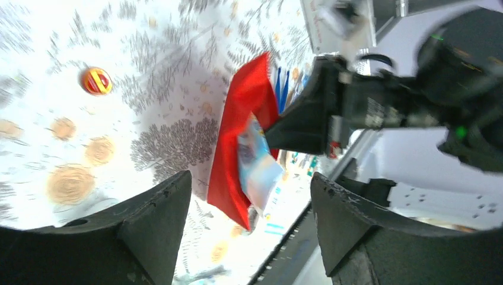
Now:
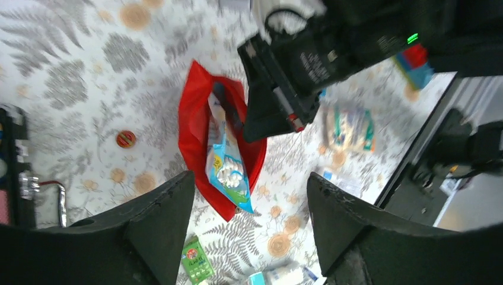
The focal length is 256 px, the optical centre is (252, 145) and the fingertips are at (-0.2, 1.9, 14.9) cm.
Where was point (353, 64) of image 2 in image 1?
[402, 125]
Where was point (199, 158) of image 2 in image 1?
[234, 154]
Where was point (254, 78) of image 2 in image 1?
[317, 96]
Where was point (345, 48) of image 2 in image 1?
[403, 111]
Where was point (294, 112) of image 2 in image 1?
[339, 142]
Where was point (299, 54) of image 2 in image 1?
[367, 97]
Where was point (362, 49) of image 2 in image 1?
[414, 117]
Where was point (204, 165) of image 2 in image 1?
[236, 161]
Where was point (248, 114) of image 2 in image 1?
[280, 123]
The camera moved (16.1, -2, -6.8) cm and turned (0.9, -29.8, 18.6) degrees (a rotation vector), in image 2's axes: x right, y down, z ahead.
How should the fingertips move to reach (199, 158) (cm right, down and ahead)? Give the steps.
Match in image 1: (234, 154)
Lens distortion: small
With the camera's turn undone = (234, 154) rotated by (-0.9, 29.8, -18.6) degrees = (378, 142)
Shift in x = 378 - 199 = 179 px
Pixels from centre = 378 - 252 = 126 px
Depth = (focal length × move right - pixels from centre × move ahead) / shift = (256 × 16.1 - 126 × (-6.8)) / 179 = (4121.6 - (-856.8)) / 179 = 4978.4 / 179 = 27.8 cm
Right of the camera = (x - centre x) × depth / focal length = (199 - 252) × 27.8 / 256 = -5.8 cm
Down from the camera = (y - centre y) × depth / focal length = (158 - 145) × 27.8 / 256 = 1.4 cm
From the fingertips = (right, down, depth) - fingertips = (-5.8, 1.4, 27.8) - (-0.2, 1.9, 14.9) = (-5.6, -0.5, 12.9) cm
Between the fingers? no
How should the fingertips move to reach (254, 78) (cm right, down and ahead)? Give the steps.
Match in image 1: (317, 96)
Lens distortion: small
With the camera's turn undone = (317, 96) rotated by (-0.9, 29.8, -18.6) degrees = (467, 35)
Shift in x = 467 - 254 = 213 px
Pixels from centre = 467 - 252 = 215 px
Depth = (focal length × move right - pixels from centre × move ahead) / shift = (256 × 16.1 - 215 × (-6.8)) / 213 = (4121.6 - (-1462)) / 213 = 5583.6 / 213 = 26.2 cm
Right of the camera = (x - centre x) × depth / focal length = (254 - 252) × 26.2 / 256 = 0.2 cm
Down from the camera = (y - centre y) × depth / focal length = (78 - 145) × 26.2 / 256 = -6.9 cm
From the fingertips = (right, down, depth) - fingertips = (0.2, -6.9, 26.2) - (-0.2, 1.9, 14.9) = (0.4, -8.8, 11.3) cm
Between the fingers? no
